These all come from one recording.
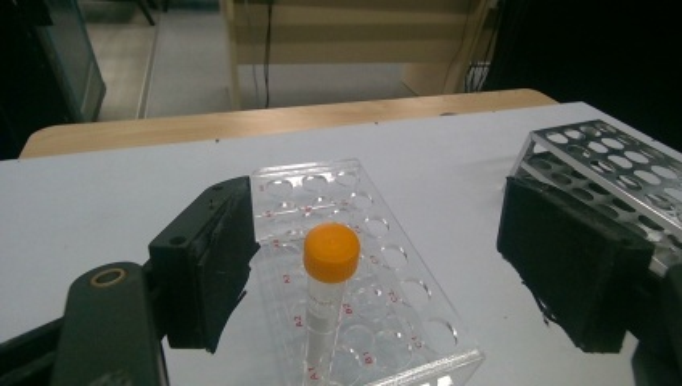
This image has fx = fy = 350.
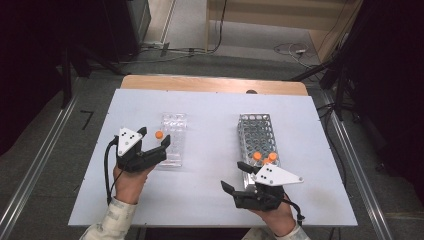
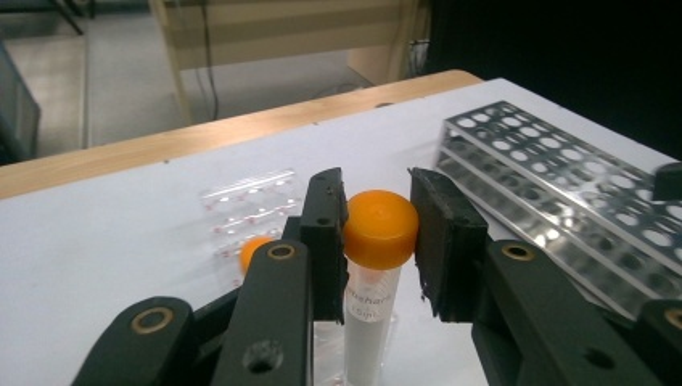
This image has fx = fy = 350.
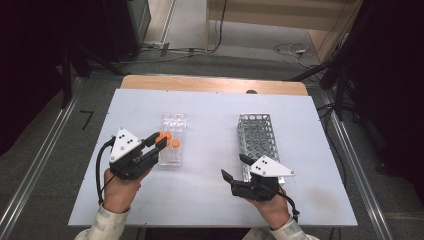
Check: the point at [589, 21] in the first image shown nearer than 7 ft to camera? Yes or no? yes
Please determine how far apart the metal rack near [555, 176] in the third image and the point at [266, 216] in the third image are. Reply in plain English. Best guess: 0.8 ft.
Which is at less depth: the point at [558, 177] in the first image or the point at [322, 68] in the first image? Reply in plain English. The point at [558, 177] in the first image is closest.
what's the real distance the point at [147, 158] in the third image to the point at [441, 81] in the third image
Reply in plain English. roughly 1.7 ft
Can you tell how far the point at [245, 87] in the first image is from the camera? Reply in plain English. It's 5.7 ft away.
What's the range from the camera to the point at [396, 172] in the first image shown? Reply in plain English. 1.2 ft or so.
